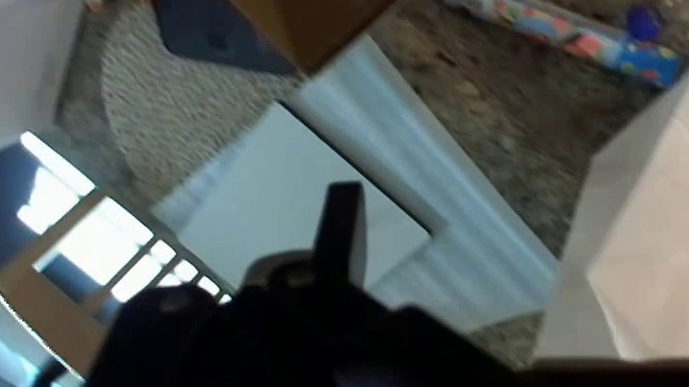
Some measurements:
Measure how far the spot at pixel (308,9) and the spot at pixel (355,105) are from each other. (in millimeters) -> ~186 millimeters
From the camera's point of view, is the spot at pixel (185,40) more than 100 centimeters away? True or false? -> False
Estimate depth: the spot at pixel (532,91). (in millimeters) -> ~649 millimeters
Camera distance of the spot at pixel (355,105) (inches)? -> ~25.7 inches
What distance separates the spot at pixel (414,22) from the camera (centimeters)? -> ~60.7 centimeters
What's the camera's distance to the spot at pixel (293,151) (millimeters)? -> ~726 millimeters
